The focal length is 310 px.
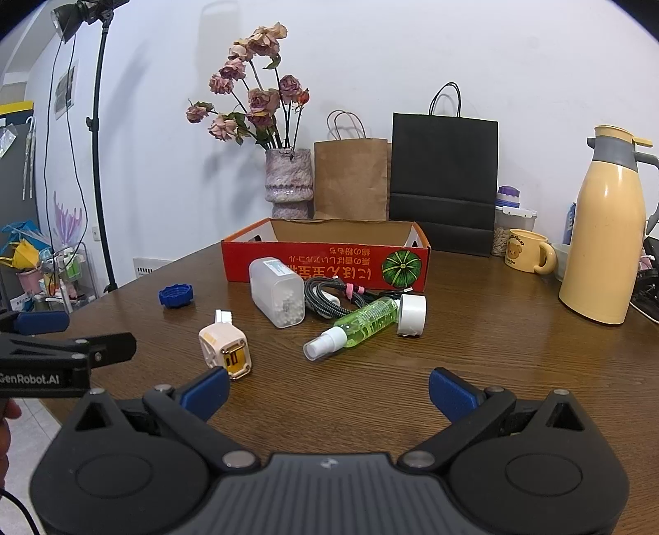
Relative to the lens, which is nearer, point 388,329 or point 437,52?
point 388,329

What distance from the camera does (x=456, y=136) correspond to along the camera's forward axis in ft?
1.960

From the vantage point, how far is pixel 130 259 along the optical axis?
1.308 meters

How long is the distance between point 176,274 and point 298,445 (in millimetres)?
477

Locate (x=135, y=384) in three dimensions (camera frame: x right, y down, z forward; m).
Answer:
(-0.197, 0.088, 0.256)

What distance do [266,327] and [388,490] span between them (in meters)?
0.334

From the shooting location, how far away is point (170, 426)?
6.4 cm

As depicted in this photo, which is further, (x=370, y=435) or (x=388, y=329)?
(x=388, y=329)

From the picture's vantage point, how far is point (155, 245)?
3.951 feet

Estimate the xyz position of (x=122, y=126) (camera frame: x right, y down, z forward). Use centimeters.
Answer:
(-98.1, -80.6, 103.1)

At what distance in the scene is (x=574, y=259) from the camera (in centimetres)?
38.8

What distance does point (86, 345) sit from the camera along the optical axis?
0.126 metres

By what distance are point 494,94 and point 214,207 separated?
0.983 m

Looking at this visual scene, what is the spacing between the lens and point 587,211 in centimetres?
34.3

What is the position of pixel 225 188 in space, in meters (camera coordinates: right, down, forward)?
(-0.368, -0.382, 0.982)

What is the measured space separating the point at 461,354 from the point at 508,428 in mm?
253

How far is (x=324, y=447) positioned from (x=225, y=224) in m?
0.985

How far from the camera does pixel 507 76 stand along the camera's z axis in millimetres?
560

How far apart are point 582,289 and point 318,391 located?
441 millimetres

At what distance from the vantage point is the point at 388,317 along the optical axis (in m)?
0.352

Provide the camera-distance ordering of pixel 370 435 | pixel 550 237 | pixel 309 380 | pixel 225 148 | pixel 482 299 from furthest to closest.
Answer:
pixel 225 148 > pixel 550 237 > pixel 482 299 > pixel 309 380 > pixel 370 435

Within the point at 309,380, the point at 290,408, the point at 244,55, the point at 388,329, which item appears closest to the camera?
the point at 290,408

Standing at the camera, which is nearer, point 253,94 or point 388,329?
point 388,329
